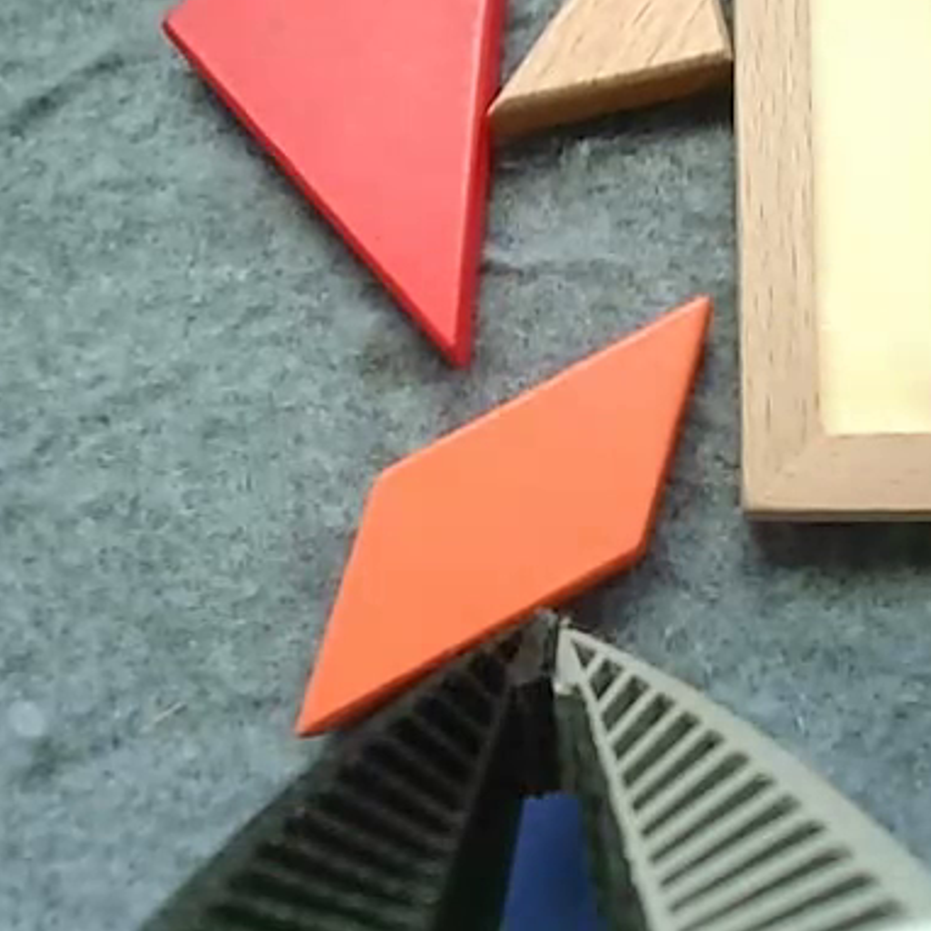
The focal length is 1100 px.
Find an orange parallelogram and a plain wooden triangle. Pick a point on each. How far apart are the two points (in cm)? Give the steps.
Orange parallelogram: at (510, 515), depth ≈ 13.8 cm
Plain wooden triangle: at (622, 25), depth ≈ 15.1 cm
Difference across the image ≈ 6.8 cm
Depth difference = 15.1 - 13.8 = 1.3 cm
Total distance = √(difference across the image² + depth difference²) = √(6.8² + 1.3²) = 6.9 cm
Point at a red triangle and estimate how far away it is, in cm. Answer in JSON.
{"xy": [374, 86], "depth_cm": 15.2}
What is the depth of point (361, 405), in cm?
15.2
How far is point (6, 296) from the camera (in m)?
0.16
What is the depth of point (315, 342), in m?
0.15
